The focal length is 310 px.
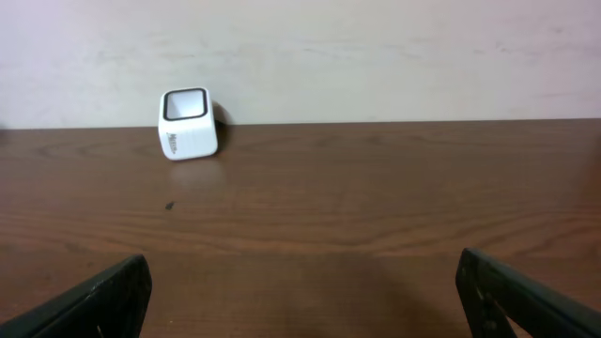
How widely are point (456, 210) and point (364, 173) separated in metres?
0.129

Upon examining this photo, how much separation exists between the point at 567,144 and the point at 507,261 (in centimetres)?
32.3

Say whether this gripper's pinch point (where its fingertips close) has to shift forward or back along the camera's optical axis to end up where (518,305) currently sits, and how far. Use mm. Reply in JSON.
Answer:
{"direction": "back", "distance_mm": 25}

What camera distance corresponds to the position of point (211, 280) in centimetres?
29.2

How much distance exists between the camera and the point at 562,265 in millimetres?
286

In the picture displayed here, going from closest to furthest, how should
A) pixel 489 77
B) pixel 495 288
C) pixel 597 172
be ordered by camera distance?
pixel 495 288, pixel 597 172, pixel 489 77

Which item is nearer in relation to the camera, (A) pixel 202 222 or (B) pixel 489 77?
(A) pixel 202 222

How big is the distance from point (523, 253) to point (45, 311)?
0.369 meters

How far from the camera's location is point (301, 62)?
1.775 feet

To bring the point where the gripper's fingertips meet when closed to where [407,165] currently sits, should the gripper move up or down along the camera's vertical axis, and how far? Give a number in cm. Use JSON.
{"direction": "up", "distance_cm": 3.8}

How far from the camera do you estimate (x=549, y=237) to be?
0.317m

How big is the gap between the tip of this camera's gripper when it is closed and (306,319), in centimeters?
18.3

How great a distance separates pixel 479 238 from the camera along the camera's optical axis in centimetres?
32.2

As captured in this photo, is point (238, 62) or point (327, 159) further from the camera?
point (238, 62)

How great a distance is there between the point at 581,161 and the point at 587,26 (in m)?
0.222

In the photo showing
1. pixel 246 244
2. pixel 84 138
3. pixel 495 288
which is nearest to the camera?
pixel 495 288

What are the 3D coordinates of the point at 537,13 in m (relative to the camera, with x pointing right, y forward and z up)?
(0.376, 0.473, 0.242)

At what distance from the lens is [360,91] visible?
0.560m

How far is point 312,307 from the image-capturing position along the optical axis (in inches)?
10.32

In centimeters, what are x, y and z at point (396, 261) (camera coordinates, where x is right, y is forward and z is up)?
(9.8, 30.0, -9.3)

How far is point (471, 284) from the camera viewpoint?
0.087 metres

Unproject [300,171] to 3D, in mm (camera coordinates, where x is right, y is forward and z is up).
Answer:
(3, 452, -5)

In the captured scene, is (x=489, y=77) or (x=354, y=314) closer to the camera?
(x=354, y=314)

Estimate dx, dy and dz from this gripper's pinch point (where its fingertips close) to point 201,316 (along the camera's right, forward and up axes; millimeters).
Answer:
(-82, 165, -93)

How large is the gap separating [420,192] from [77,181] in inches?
19.61

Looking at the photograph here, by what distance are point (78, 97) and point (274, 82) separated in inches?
15.97

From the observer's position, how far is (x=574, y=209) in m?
0.351
